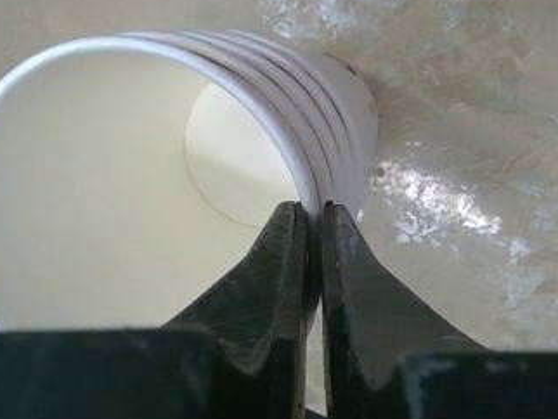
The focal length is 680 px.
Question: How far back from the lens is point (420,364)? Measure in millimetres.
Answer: around 34 mm

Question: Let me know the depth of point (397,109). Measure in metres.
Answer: around 0.30 m

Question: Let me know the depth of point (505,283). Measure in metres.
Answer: around 0.31 m

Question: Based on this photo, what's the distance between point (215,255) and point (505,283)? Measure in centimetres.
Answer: around 15 cm

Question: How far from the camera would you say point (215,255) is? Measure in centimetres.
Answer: around 22 cm

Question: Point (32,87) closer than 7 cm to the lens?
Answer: nope

